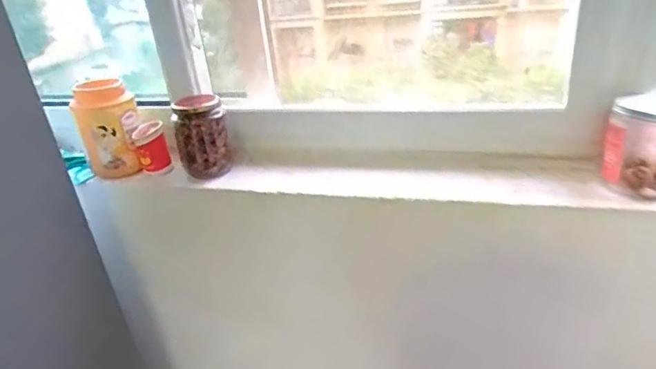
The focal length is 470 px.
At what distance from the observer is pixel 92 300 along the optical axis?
860mm

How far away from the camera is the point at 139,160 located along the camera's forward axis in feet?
2.682

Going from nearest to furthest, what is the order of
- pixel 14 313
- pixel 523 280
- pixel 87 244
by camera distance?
1. pixel 523 280
2. pixel 14 313
3. pixel 87 244

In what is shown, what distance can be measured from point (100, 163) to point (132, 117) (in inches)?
3.70

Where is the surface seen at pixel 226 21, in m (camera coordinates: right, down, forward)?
(-0.177, -0.284, 0.827)

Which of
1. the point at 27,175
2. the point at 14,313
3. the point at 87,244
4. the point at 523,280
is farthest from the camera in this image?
the point at 87,244

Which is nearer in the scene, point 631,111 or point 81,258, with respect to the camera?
point 631,111

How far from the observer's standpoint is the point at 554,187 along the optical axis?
695 millimetres

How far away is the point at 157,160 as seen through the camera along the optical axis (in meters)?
0.835

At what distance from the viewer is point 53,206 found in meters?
0.667

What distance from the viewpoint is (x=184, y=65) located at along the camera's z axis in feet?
2.656

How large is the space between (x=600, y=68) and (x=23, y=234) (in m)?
0.809

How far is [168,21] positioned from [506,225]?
60.4 centimetres

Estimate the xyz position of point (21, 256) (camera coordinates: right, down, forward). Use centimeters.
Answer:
(-43.1, 10.1, 66.3)

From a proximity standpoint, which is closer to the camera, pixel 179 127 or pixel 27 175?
pixel 27 175

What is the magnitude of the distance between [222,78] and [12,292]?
48.0 centimetres

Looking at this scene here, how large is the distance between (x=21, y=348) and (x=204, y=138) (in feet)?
1.485

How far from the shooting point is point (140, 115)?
839 mm

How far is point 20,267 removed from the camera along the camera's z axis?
0.674 meters

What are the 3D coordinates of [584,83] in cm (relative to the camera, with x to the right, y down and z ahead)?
(35.5, -14.0, 65.4)

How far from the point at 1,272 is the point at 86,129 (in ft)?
0.799

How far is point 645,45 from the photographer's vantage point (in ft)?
2.000
